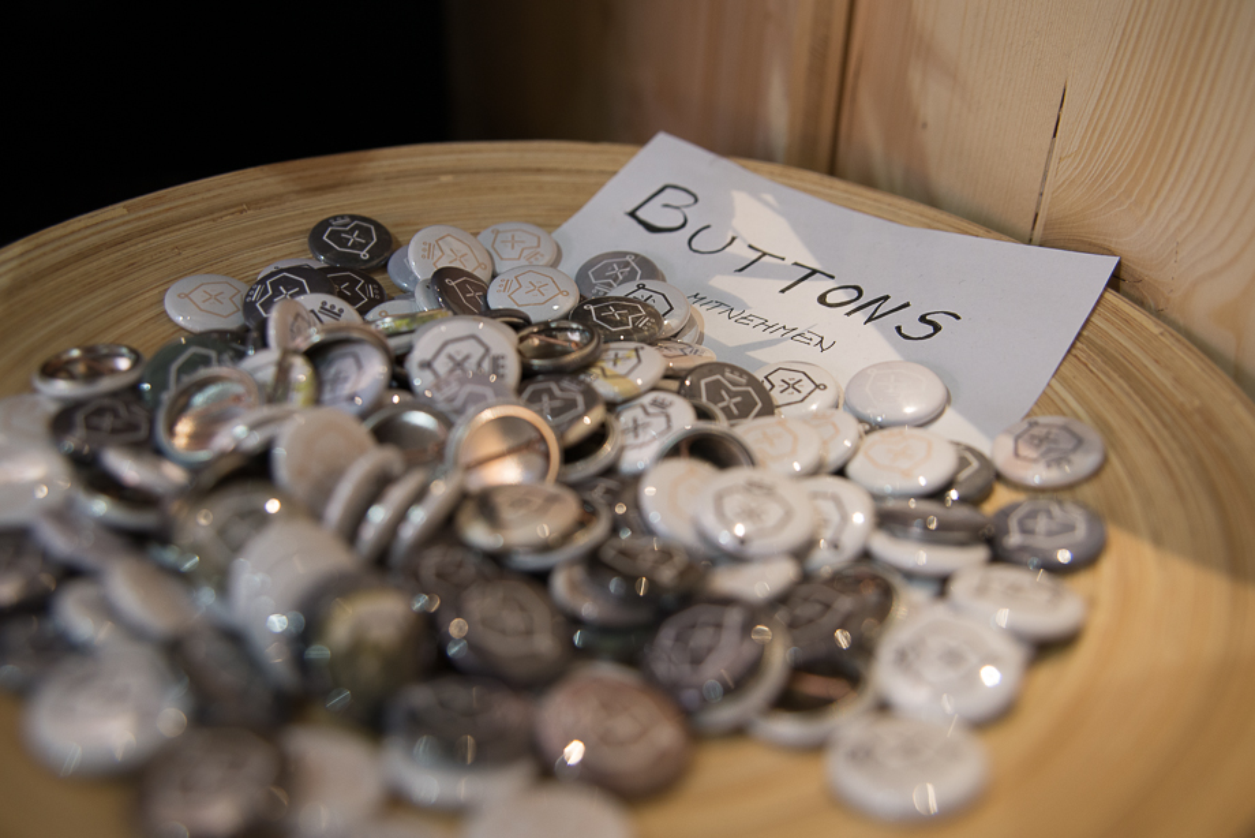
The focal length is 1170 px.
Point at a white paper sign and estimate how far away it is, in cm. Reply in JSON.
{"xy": [845, 281], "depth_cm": 32.1}
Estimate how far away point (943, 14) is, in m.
0.32
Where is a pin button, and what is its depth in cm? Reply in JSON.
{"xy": [104, 713], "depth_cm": 19.5}
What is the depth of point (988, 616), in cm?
21.9
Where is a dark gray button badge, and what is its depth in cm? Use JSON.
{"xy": [1048, 534], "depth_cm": 23.6}
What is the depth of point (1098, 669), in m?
0.21
